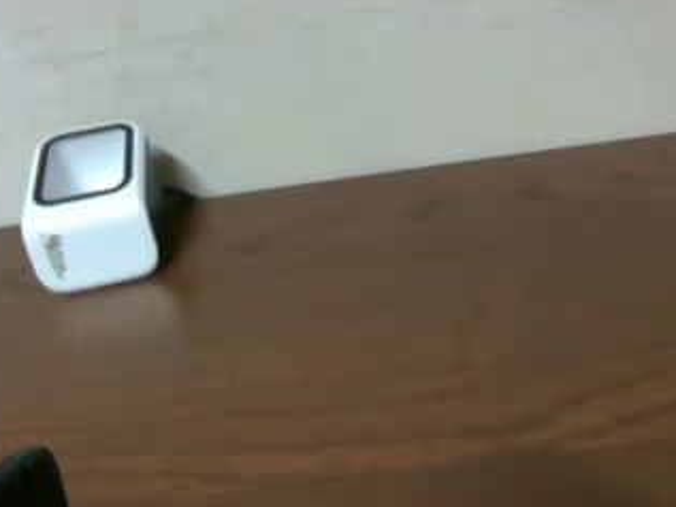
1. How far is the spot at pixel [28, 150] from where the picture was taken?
approx. 24.1 inches
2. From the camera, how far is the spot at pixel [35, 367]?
approx. 17.5 inches
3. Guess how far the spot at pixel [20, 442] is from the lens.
approx. 15.1 inches
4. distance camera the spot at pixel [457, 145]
approx. 22.9 inches
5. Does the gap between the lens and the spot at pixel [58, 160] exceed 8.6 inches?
yes
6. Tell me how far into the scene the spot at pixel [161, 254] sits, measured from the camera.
approx. 21.4 inches
